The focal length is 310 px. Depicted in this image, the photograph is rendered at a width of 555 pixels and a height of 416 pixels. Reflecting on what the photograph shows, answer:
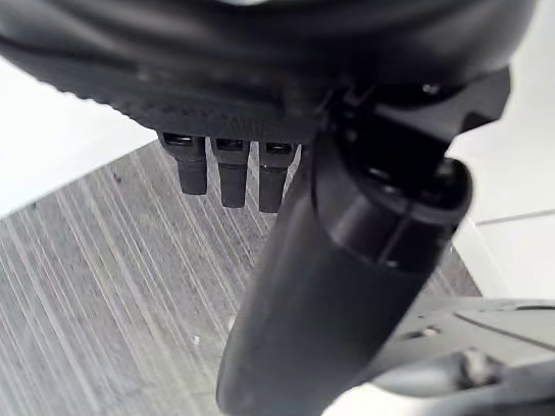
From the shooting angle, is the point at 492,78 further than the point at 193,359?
No

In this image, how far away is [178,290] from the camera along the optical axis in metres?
0.624

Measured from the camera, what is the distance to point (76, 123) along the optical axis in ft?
1.625

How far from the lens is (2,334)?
0.632m

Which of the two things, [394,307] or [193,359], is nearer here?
[394,307]

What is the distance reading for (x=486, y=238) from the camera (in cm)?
49.8

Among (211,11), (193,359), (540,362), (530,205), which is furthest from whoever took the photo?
(193,359)

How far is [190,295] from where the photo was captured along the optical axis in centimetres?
62.2

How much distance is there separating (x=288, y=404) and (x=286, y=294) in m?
0.043

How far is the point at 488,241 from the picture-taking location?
0.497m

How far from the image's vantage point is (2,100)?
1.281ft

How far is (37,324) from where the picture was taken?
0.630m

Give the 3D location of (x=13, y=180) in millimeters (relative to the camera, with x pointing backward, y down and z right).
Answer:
(-559, -48, -465)

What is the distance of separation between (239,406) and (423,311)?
0.067 meters

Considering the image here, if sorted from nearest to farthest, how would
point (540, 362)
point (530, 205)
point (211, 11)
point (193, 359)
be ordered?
point (211, 11) < point (540, 362) < point (530, 205) < point (193, 359)

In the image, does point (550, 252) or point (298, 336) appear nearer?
point (298, 336)

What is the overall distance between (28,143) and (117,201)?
0.188 meters

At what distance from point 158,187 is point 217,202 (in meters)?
0.127

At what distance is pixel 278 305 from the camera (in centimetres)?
6.8

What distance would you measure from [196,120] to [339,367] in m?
0.066

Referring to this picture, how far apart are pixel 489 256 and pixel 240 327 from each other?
568mm

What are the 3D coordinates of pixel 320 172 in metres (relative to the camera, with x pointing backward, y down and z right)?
(-0.054, -0.006, 0.007)

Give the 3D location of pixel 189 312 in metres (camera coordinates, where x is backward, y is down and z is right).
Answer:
(-0.620, 0.207, -0.175)
